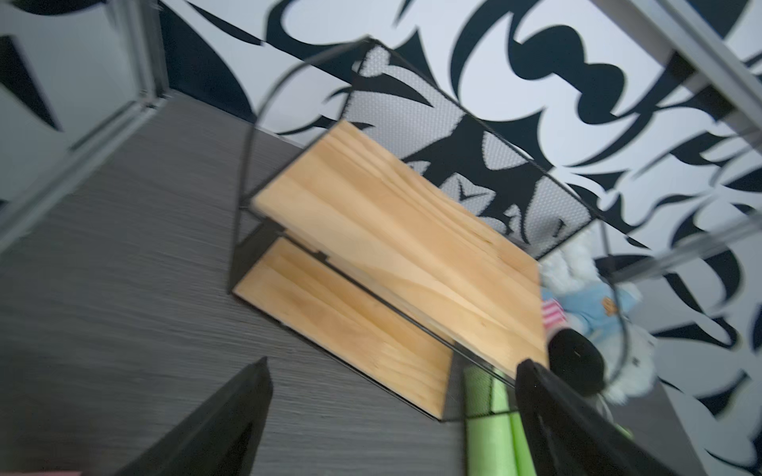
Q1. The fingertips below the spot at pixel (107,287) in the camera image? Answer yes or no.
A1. yes

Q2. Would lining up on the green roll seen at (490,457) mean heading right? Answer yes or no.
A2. yes

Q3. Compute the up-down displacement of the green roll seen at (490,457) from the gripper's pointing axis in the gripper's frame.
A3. down by 27.0 cm

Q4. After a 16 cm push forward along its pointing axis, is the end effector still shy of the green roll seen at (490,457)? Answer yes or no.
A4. no

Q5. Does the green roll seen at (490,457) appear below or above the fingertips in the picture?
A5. below

